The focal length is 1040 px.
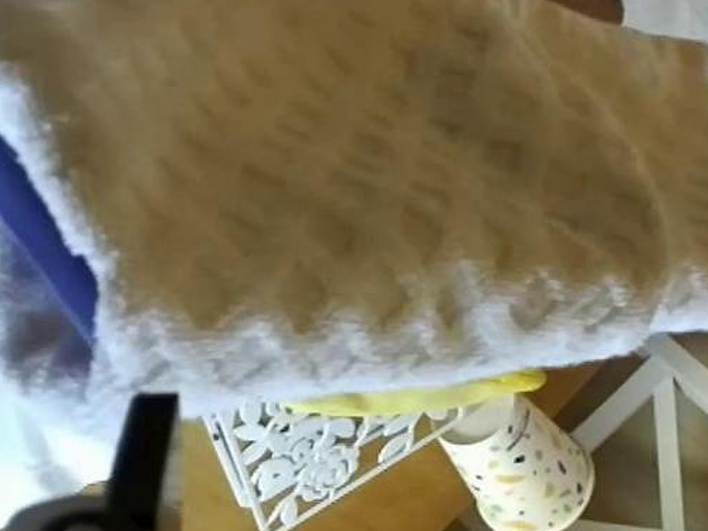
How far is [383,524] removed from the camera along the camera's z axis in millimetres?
758

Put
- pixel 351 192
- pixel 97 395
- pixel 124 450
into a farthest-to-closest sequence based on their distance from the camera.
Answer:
pixel 351 192, pixel 97 395, pixel 124 450

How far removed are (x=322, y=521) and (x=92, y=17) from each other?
54.2cm

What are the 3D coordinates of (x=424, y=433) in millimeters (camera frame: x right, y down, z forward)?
(46, 111, 689)

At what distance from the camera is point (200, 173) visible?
214 millimetres

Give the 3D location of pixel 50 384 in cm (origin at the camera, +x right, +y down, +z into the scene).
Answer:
(-6.6, 2.6, 22.0)

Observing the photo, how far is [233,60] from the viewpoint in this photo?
26.9 centimetres

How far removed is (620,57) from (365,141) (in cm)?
15.1

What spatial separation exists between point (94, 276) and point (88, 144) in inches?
1.04

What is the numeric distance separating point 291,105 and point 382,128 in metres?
0.027

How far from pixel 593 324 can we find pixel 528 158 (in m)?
0.053

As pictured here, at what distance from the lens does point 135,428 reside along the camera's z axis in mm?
138

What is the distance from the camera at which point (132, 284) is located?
182 millimetres

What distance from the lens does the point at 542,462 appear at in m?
0.703

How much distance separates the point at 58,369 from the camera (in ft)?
0.723

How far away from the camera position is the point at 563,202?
28.6cm

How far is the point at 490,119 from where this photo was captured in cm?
30.2

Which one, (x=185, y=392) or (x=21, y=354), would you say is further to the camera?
(x=21, y=354)

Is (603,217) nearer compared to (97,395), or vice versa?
(97,395)

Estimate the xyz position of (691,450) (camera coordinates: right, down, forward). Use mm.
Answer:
(429, 238, 1365)

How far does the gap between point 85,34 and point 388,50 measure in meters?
0.119

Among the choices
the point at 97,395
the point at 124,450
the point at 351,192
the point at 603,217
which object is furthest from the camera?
the point at 603,217

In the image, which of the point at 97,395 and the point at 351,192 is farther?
the point at 351,192
